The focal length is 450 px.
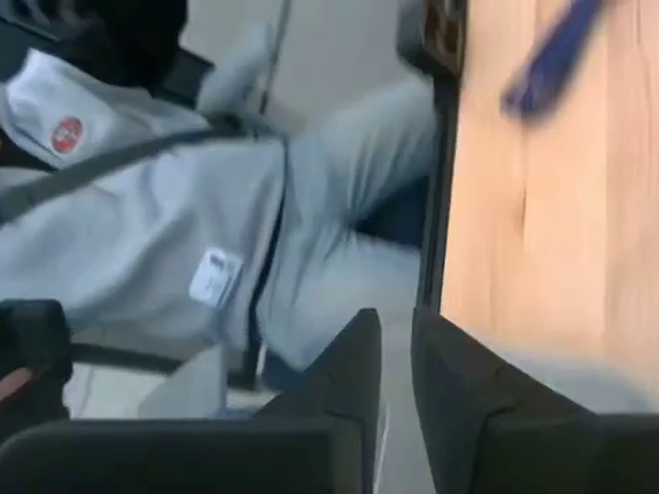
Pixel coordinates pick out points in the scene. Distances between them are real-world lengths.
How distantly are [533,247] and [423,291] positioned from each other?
0.083m

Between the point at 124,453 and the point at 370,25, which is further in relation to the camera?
the point at 370,25

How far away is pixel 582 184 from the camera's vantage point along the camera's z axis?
25.1cm

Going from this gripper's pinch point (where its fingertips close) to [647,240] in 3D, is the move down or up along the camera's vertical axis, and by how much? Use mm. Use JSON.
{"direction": "up", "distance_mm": 22}

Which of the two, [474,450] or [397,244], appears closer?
[474,450]

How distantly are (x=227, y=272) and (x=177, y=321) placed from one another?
0.132m

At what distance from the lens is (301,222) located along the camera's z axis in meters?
0.765

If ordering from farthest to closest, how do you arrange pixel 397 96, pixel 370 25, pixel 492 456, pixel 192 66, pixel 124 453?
pixel 192 66 → pixel 370 25 → pixel 397 96 → pixel 492 456 → pixel 124 453

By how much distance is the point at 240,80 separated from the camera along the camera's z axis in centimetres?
83.1

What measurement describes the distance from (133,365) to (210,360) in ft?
1.117

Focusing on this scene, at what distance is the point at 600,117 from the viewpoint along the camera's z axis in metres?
0.253

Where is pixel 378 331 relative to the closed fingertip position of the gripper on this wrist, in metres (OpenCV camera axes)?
(-0.006, -0.002, -0.016)

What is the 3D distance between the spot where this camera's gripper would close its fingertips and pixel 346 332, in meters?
0.025

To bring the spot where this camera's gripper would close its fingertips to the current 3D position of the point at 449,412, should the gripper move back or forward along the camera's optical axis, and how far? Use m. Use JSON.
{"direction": "back", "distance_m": 0.032}

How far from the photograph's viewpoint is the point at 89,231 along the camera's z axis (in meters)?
0.671

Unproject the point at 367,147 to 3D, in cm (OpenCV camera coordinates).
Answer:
(6.3, -16.2, 72.7)

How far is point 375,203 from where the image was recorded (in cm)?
77.1

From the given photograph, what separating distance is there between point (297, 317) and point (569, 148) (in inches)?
21.33

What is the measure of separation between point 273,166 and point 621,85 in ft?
1.956

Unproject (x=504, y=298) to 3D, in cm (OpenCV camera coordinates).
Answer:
(10.8, 3.2, 26.9)

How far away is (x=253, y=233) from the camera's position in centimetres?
75.3

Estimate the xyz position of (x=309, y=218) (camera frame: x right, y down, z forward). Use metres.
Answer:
(-0.033, -0.048, 0.761)

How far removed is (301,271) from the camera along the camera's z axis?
2.439ft

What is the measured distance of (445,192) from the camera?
0.326 meters

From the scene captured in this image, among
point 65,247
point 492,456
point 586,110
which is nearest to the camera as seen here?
point 492,456

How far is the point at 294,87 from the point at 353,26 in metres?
0.420

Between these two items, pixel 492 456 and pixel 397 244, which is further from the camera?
pixel 397 244
